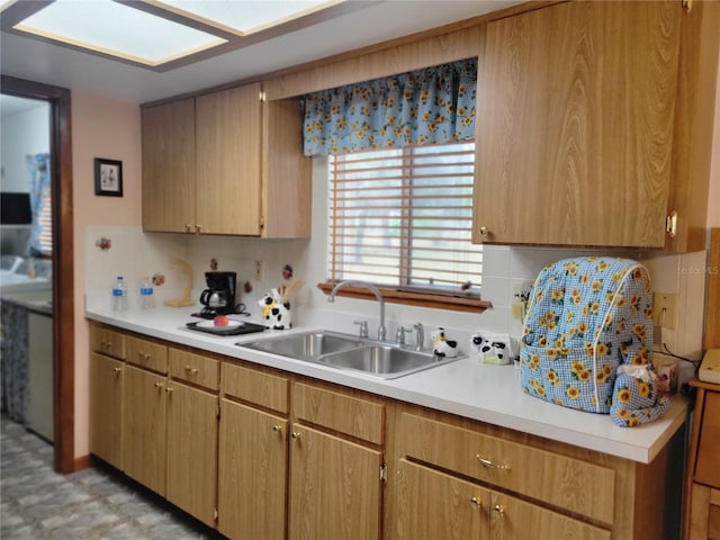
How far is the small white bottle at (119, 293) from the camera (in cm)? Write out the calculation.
Endpoints: (118, 275), (120, 310)
Physical size ≈ 20.6 cm
Size in the image = √((120 − 118)² + (310 − 275)²) = 35 px
Focal length ≈ 560 px
Depth = focal length × physical size / size in the image = 560 × 20.6 / 35 = 329.6 cm
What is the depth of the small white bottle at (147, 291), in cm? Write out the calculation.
Endpoints: (146, 277), (146, 309)
Physical size ≈ 19.5 cm
Size in the image = 309 − 277 = 32 px
Depth = focal length × physical size / size in the image = 560 × 19.5 / 32 = 341.2 cm
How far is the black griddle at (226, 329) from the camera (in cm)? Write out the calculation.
Endpoints: (187, 328), (265, 329)
Physical size ≈ 36.7 cm
Size in the image = √((265 − 187)² + (329 − 328)²) = 78 px
Depth = focal length × physical size / size in the image = 560 × 36.7 / 78 = 263.5 cm
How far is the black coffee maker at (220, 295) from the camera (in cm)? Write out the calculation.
Endpoints: (217, 270), (217, 314)
Physical size ≈ 24.9 cm
Size in the image = 314 − 270 = 44 px
Depth = focal length × physical size / size in the image = 560 × 24.9 / 44 = 316.9 cm
